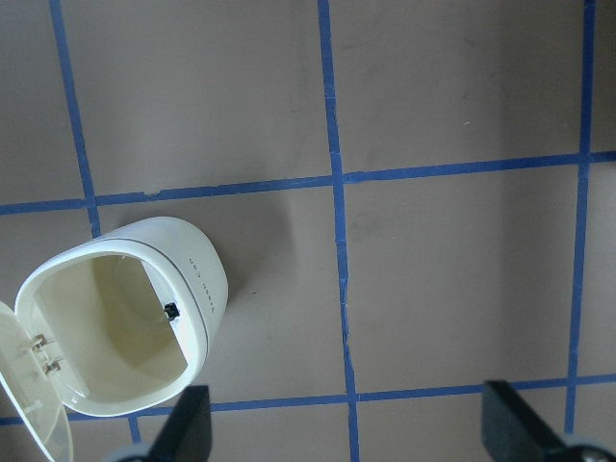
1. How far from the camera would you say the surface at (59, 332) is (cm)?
about 34.1 cm
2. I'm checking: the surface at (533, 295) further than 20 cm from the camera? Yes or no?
yes
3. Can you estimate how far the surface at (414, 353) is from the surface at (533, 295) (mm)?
about 135 mm
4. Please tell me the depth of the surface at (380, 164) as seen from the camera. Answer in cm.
about 42.3 cm
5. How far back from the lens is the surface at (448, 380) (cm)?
about 47.5 cm
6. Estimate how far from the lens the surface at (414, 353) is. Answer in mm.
about 469 mm
